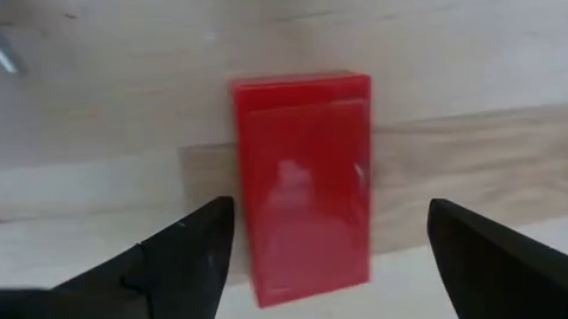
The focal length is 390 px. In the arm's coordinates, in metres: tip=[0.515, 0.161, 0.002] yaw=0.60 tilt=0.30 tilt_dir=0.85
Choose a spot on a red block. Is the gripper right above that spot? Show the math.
Red block: at (304, 184)
Going straight down, the gripper lands at: (332, 214)
Offset right in the picture ≈ -0.012 m
Offset up in the picture ≈ 0.013 m
Picture right, in the arm's axes = (cos(yaw), sin(yaw)) = (cos(0.60), sin(0.60)) = (0.825, 0.565)
Picture up, in the arm's axes = (-sin(yaw), cos(yaw)) = (-0.565, 0.825)
Move = offset right * picture right + offset up * picture up = -0.012 * (0.825, 0.565) + 0.013 * (-0.565, 0.825) = (-0.017, 0.004) m
Target = tip + move = (0.515, 0.161) + (-0.017, 0.004) = (0.498, 0.165) m
Distance to move = sqrt((-0.017)^2 + 0.004^2) = 0.017 m
Lined up (within 0.02 m)? 0.017 < 0.02, so yes
